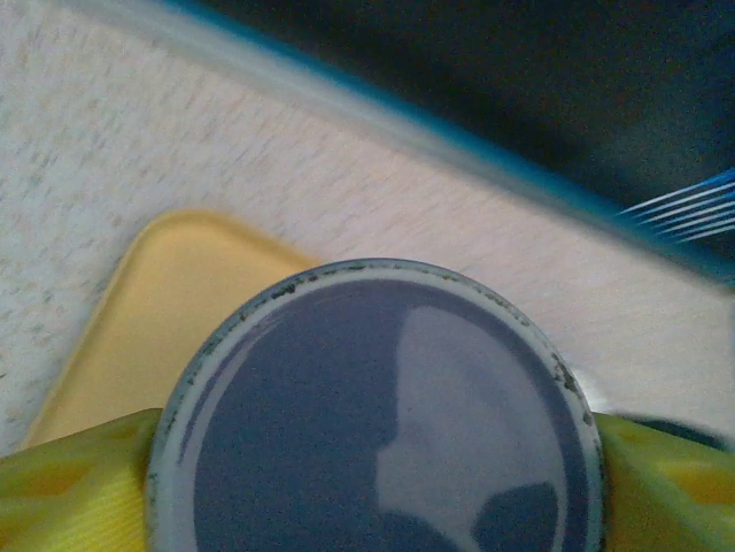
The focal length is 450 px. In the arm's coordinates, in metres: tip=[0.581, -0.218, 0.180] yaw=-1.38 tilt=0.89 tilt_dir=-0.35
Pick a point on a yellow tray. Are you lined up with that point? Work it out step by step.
Yellow tray: at (195, 265)
Going straight down, the gripper lands at: (373, 439)
Offset right in the image ≈ -0.012 m
Offset up in the image ≈ 0.073 m
Image right, in the arm's axes = (cos(yaw), sin(yaw)) = (cos(-1.38), sin(-1.38)) = (0.190, -0.982)
Image up, in the arm's axes = (-sin(yaw), cos(yaw)) = (0.982, 0.190)
Move = offset right · image right + offset up · image up = -0.012 · (0.190, -0.982) + 0.073 · (0.982, 0.190) = (0.069, 0.026) m
New position = tip + move = (0.581, -0.218) + (0.069, 0.026) = (0.650, -0.192) m
Distance to move = √(0.069² + 0.026²) = 0.074 m
Lined up (within 0.02 m)? 0.074 ≥ 0.02, so no
